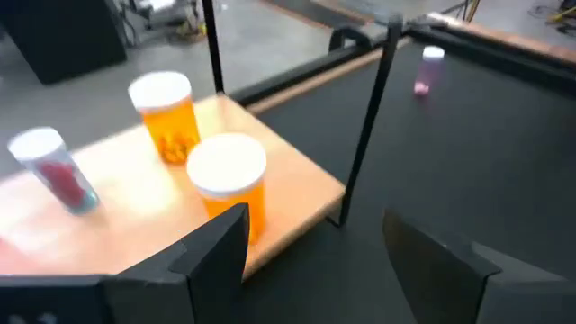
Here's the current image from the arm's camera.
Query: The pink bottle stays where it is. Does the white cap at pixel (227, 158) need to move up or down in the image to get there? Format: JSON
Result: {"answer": "up"}
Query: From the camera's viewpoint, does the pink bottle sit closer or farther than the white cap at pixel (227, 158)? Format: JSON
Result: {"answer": "farther"}
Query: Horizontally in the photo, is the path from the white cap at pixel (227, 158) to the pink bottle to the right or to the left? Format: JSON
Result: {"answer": "right"}
